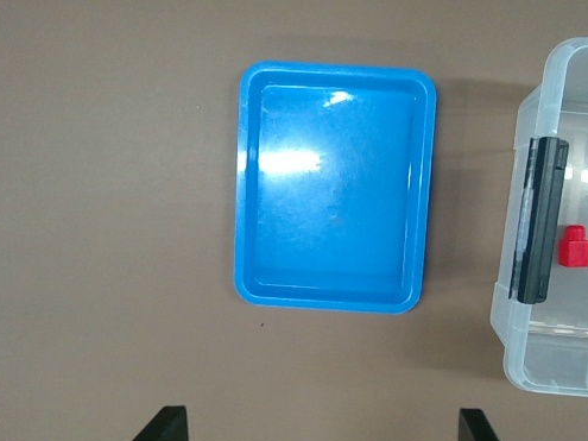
For a two-finger grasp, how wide is the tray seen at <330, 298>, in inches? No need to be exact. Digits only.
=> 10
Please report the distance between the lens and the red block seen at <577, 246>. [inches] No need to be exact. Digits only.
=> 25
